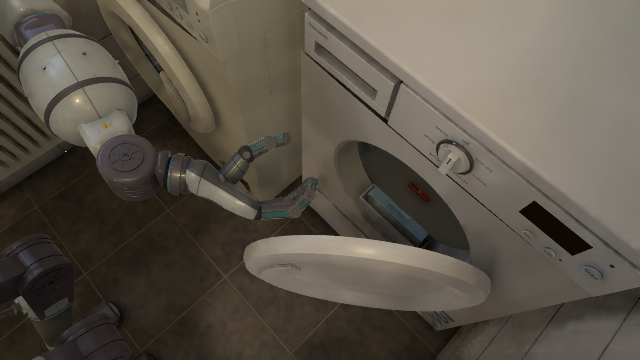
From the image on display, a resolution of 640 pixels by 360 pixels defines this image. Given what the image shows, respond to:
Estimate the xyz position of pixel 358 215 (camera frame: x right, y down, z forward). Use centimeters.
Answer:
(10.2, 9.4, 103.9)

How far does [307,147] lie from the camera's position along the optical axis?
1005 mm

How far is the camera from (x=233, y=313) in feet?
3.953

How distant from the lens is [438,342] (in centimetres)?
119.0

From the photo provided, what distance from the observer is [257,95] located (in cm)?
83.8

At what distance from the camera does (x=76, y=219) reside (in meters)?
1.311

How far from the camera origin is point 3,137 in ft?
3.387

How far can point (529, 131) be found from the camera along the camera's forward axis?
0.493 metres

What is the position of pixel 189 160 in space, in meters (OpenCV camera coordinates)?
(-0.199, -0.030, 0.600)

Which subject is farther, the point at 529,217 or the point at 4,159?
the point at 4,159

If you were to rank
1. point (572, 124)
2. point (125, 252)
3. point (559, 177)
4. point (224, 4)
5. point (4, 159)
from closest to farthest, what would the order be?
point (559, 177)
point (572, 124)
point (224, 4)
point (4, 159)
point (125, 252)

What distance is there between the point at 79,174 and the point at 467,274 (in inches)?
52.38

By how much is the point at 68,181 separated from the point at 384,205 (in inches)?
43.77

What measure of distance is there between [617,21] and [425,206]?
61.2 cm

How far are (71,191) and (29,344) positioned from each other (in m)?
0.485

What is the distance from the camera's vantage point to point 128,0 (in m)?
0.787

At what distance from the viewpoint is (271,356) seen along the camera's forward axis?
115.9cm

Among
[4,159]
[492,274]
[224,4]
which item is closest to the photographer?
[224,4]

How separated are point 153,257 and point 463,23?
3.696ft

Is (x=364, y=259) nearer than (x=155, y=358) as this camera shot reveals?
Yes

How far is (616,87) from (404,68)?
284 millimetres

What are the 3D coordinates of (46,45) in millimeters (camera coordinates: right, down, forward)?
(-402, -198, 578)

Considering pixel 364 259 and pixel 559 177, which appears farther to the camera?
pixel 364 259
